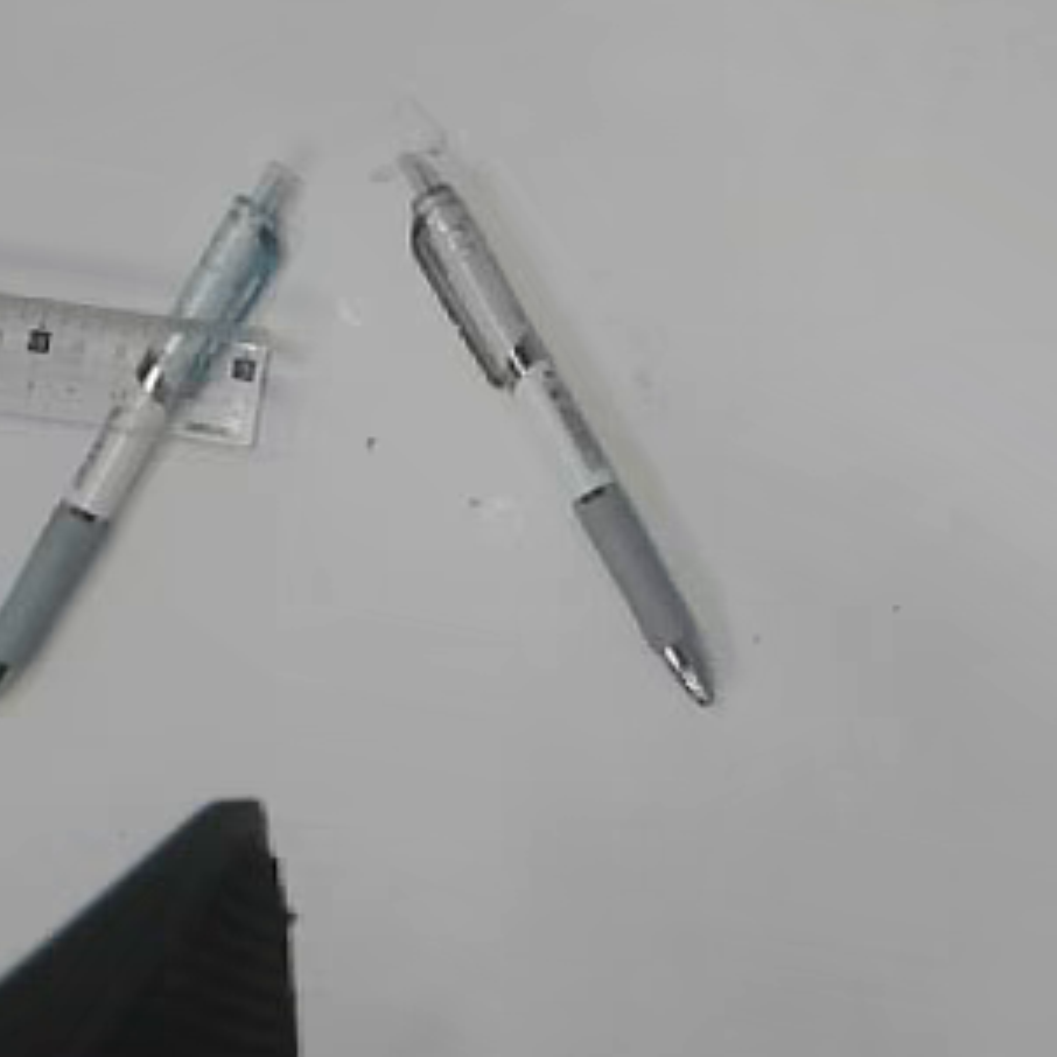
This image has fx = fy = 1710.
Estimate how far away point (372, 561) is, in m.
0.410
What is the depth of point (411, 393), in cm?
41.4
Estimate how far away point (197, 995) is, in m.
0.099
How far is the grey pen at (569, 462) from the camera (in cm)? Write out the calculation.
Real span ≈ 15.2 cm
Endpoints: (400, 157), (705, 705)
Span in pixels = √((705 − 400)² + (705 − 157)²) = 627 px
Distance = focal length × real span ÷ span in pixels = 1710 × 15.2 ÷ 627 = 41.5 cm
